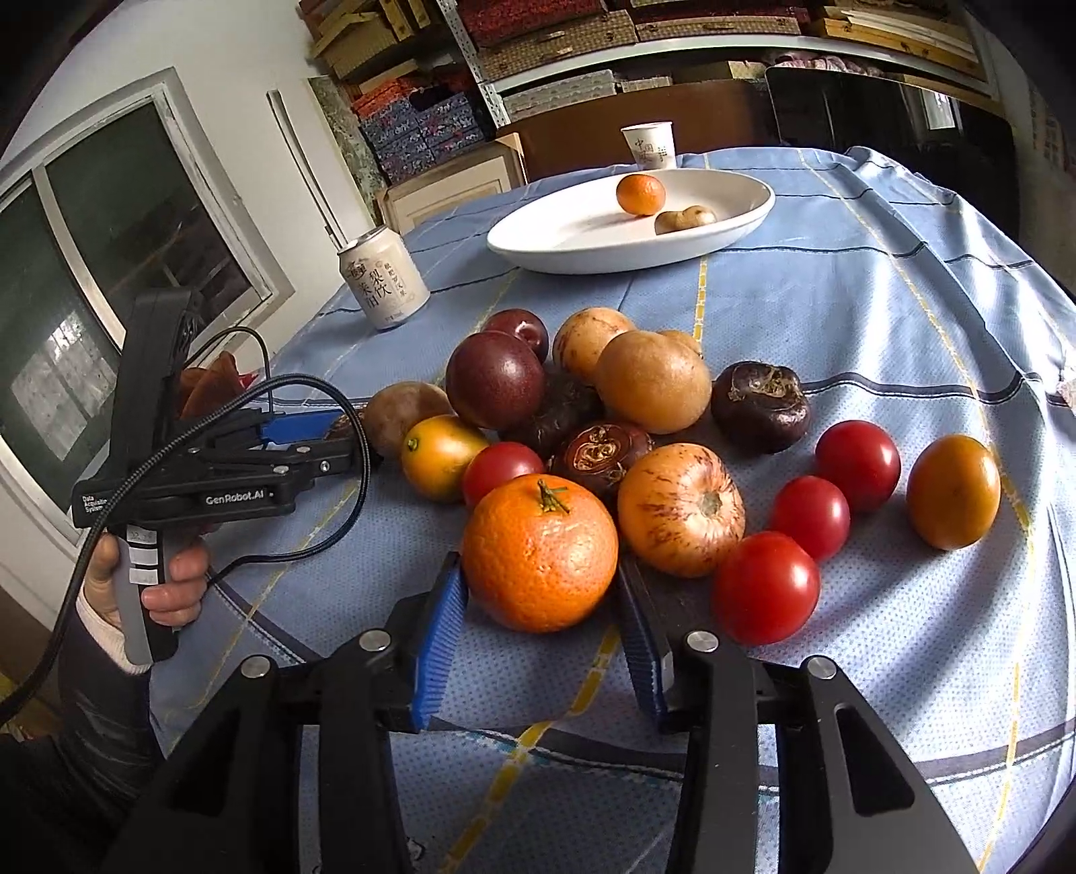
After a quarter turn clockwise of the image, which of the large orange seen at x=540, y=553 or the brown fruit seen at x=684, y=219 lies closer to the left edge?
[A] the brown fruit
[B] the large orange

B

Is it correct to say that the large orange seen at x=540, y=553 sits farther from the camera than the brown fruit seen at x=684, y=219?
[A] no
[B] yes

A

